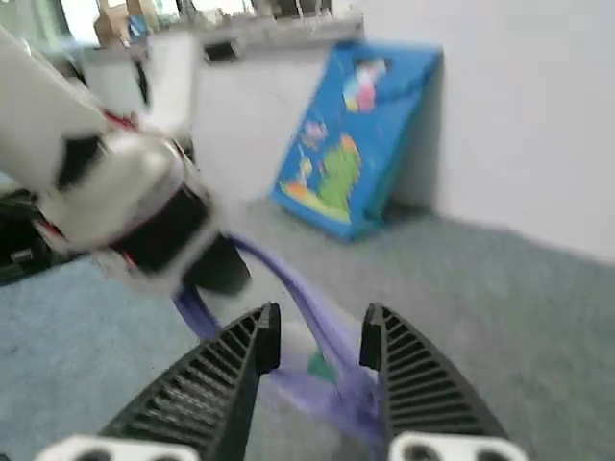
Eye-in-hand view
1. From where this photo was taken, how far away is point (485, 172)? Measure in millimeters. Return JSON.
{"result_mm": 535}
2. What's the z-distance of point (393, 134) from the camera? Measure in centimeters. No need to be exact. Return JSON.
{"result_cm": 53}
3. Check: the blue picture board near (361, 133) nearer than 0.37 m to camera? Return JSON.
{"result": false}
